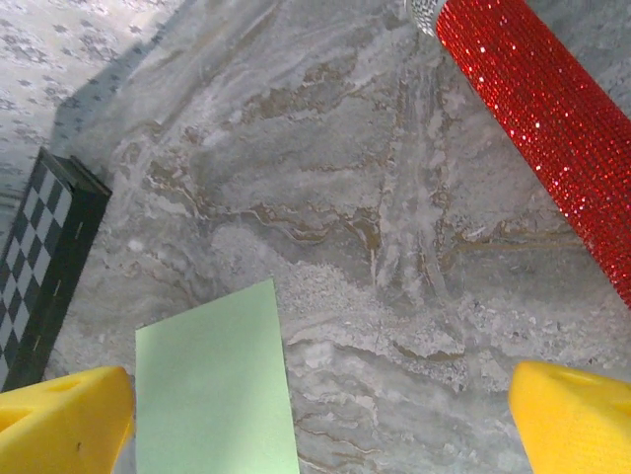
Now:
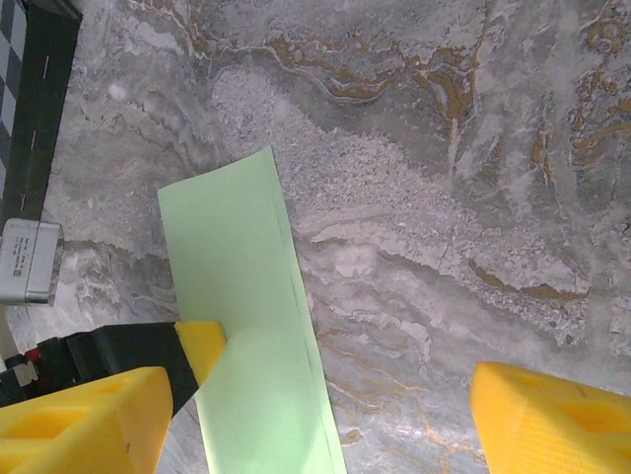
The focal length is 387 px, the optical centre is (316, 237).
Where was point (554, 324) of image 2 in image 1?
[450, 378]
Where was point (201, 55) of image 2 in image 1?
[204, 217]
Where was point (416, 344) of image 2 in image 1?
[367, 412]
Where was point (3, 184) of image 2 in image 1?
[24, 327]
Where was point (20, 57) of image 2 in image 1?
[60, 225]
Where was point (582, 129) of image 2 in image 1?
[441, 250]
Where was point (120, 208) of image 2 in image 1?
[130, 339]
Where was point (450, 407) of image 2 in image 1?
[397, 461]
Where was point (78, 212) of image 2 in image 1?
[88, 347]
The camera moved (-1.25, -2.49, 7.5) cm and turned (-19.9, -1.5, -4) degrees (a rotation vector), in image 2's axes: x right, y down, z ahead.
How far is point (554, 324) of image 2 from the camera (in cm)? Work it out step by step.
In image 1: (450, 378)
Lens distortion: small
With the camera's turn undone = (450, 378) rotated by (19.9, 1.5, 4) degrees = (447, 247)
Shift in x = 447 − 554 = -107 px
Pixels from centre = 447 − 316 = 131 px
Depth = (focal length × move right − pixels from centre × move ahead) ÷ shift = (387 × (-1.25) − 131 × 7.5) ÷ (-107) = (-483.75 − 982.5) ÷ (-107) = -1466.25 ÷ (-107) = 13.7 cm
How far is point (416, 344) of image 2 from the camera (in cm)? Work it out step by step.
In image 1: (367, 412)
Lens distortion: small
With the camera's turn undone = (367, 412) rotated by (19.9, 1.5, 4) degrees = (366, 271)
Shift in y = 271 − 344 = -73 px
Pixels from centre = 271 − 237 = 34 px
Depth = (focal length × move down − pixels from centre × move ahead) ÷ shift = (387 × (-2.49) − 34 × 7.5) ÷ (-73) = (-963.63 − 255) ÷ (-73) = -1218.63 ÷ (-73) = 16.7 cm
